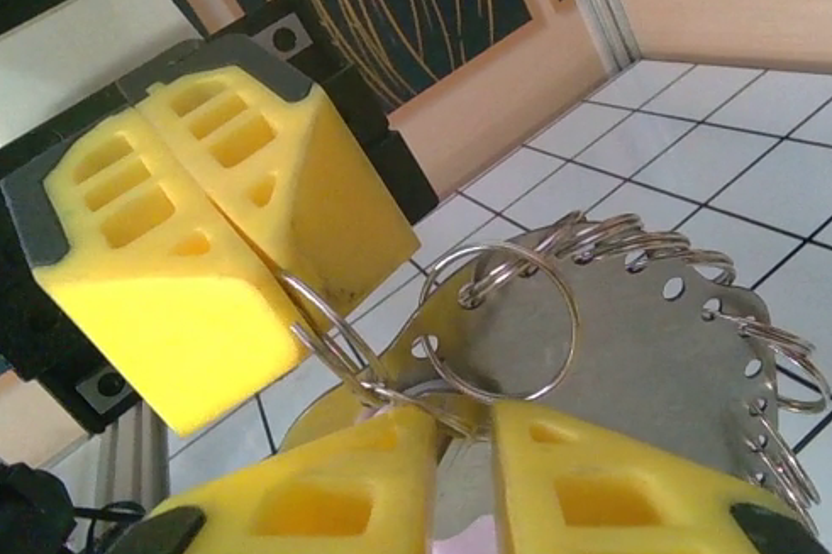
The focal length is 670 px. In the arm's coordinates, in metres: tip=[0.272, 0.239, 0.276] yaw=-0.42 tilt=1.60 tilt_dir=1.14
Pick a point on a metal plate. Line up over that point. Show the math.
Metal plate: pixel (654, 353)
Going straight down, the gripper lands: below the picture
Error right in the picture ≈ 0.028 m
Error up in the picture ≈ 0.032 m
Picture right, in the arm's axes = (cos(yaw), sin(yaw)) = (cos(-0.42), sin(-0.42)) = (0.913, -0.408)
Picture up, in the arm's axes = (-sin(yaw), cos(yaw)) = (0.408, 0.913)
Move = error right × picture right + error up × picture up = 0.028 × (0.913, -0.408) + 0.032 × (0.408, 0.913) = (0.039, 0.018) m
Target = tip + move = (0.272, 0.239) + (0.039, 0.018) = (0.311, 0.257) m
Distance to move = √(0.039² + 0.018²) = 0.043 m
Lined up before moving (within 0.02 m)? 0.043 ≥ 0.02, so no
